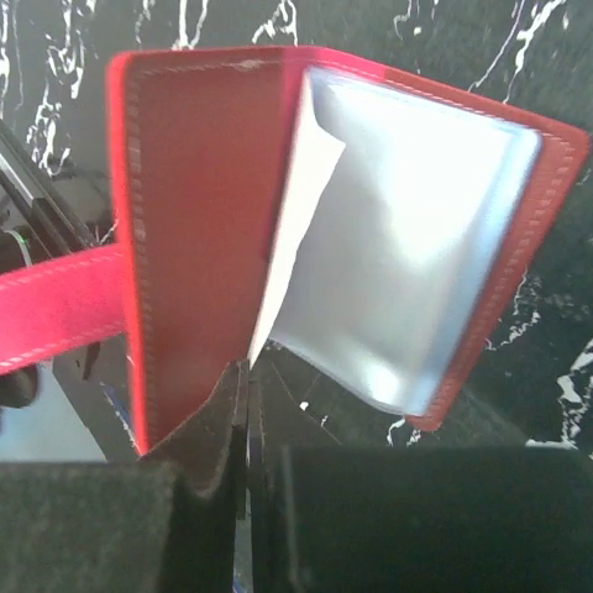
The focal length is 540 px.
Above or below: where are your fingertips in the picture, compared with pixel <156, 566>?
Above
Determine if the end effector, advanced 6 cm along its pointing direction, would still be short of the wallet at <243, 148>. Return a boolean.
False
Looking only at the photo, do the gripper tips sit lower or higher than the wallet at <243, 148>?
Lower
